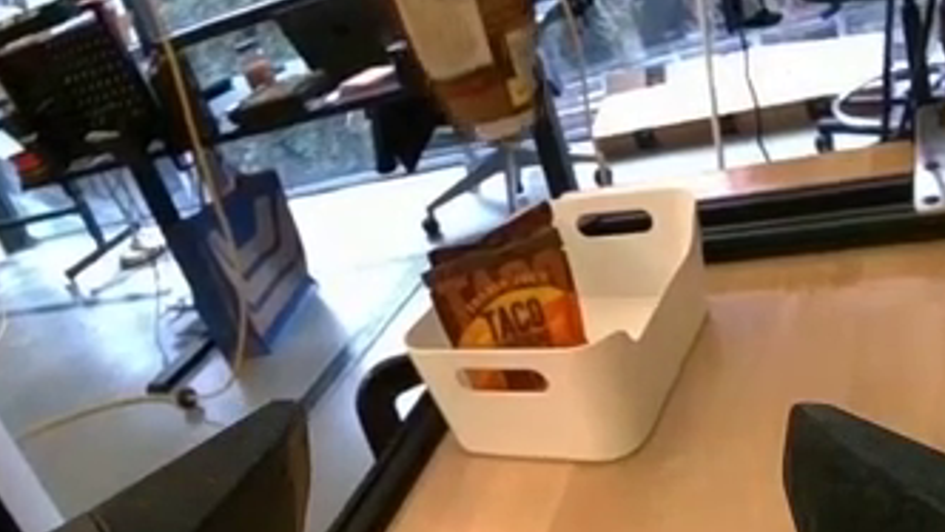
aligned with the brown-orange packet at 459,24 within 0.9 cm? -> No.
tcp to the brown-orange packet at 459,24 along the approach axis, how far
Report lengths in centimeters. -> 38.7
